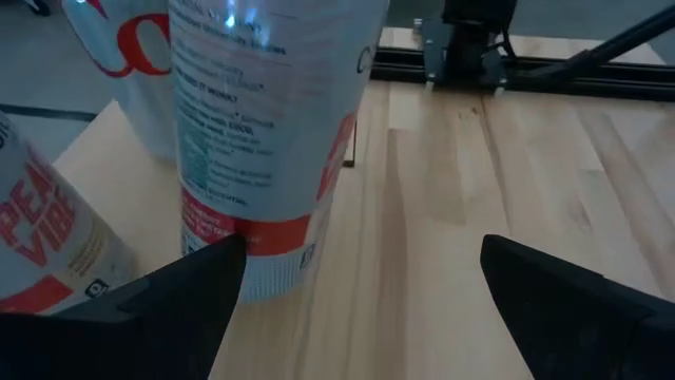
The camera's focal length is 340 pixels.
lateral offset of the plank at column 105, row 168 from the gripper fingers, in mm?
left 170 millimetres
